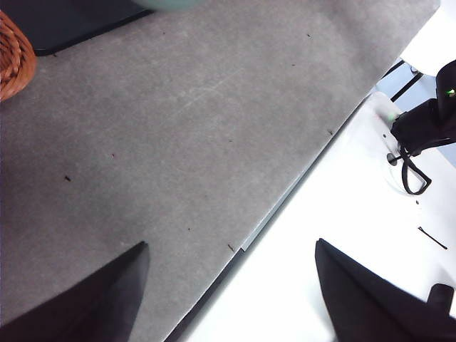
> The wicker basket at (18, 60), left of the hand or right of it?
Left
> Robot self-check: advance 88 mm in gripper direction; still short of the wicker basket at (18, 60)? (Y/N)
Y
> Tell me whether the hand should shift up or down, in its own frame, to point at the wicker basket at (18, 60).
Up
